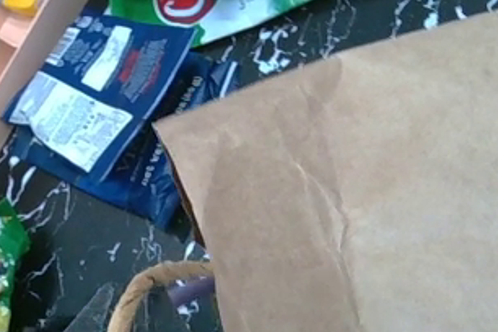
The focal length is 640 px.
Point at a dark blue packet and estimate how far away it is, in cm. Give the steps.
Position in the image: (113, 67)
Edges: (52, 149), (146, 24)
Span in pixels = sqrt((146 - 52)^2 + (149 - 24)^2) = 156 px
Physical span ≈ 13.2 cm
Depth = focal length * physical span / span in pixels = 640 * 13.2 / 156 = 54.2 cm
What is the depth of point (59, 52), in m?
0.59
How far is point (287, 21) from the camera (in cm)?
51.6
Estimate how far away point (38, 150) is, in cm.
59.7
